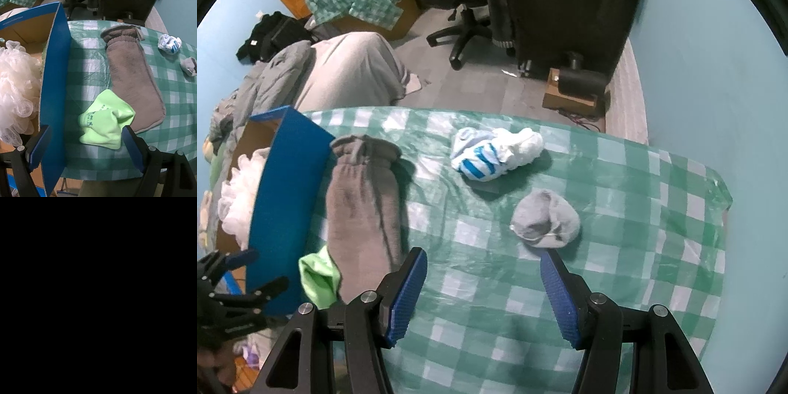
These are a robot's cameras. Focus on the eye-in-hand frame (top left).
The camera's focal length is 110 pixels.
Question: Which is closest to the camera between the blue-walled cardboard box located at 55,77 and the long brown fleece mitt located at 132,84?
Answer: The closer one is the blue-walled cardboard box.

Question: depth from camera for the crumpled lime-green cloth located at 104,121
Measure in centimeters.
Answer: 15 cm from the camera.

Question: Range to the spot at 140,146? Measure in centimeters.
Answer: Its depth is about 8 cm.

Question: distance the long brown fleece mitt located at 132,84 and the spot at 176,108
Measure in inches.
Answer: 6 in

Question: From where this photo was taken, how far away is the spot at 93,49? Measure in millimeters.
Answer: It's 224 mm away.

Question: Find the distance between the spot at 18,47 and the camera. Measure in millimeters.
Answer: 136 mm or so.

